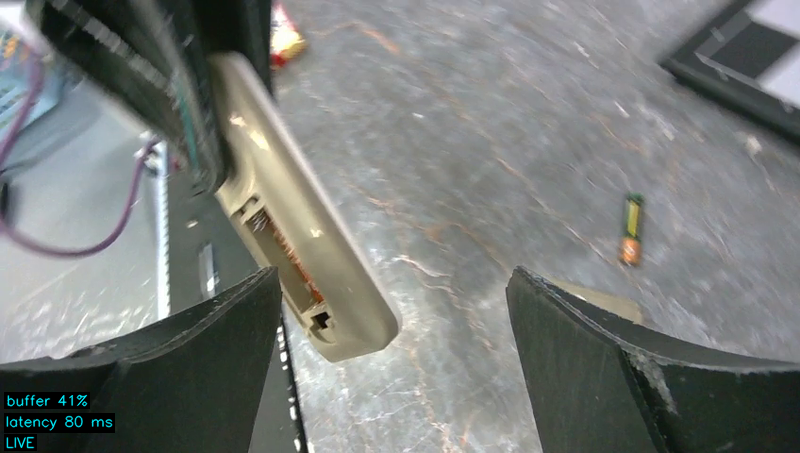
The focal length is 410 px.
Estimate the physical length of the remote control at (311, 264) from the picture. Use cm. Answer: 11.1 cm
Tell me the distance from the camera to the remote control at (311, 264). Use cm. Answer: 15.6 cm
